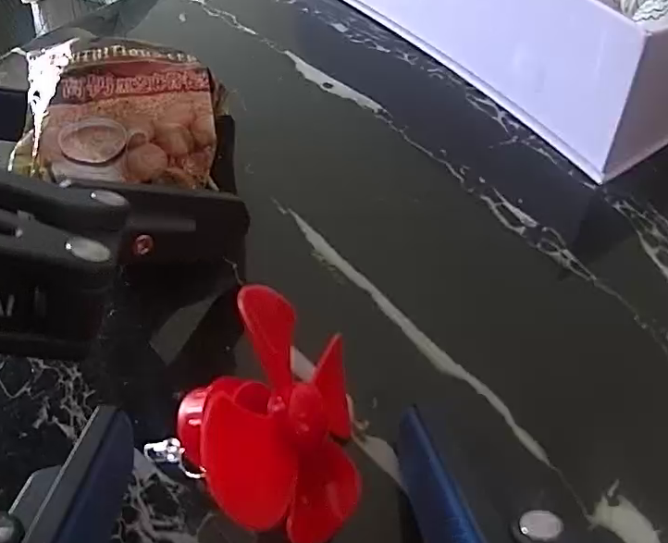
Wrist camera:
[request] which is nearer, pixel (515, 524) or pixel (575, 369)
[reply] Pixel (515, 524).
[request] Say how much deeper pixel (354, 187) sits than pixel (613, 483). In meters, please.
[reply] Approx. 0.062 m.
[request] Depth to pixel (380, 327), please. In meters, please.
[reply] Approx. 0.150 m.
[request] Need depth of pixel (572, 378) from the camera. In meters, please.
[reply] Approx. 0.139 m.
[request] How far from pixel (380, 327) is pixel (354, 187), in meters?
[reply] Approx. 0.053 m.
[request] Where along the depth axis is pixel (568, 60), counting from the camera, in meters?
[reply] Approx. 0.169 m.
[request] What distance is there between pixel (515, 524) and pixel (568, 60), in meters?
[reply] Approx. 0.149 m.
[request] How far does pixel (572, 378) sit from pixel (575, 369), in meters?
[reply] Approx. 0.003 m.
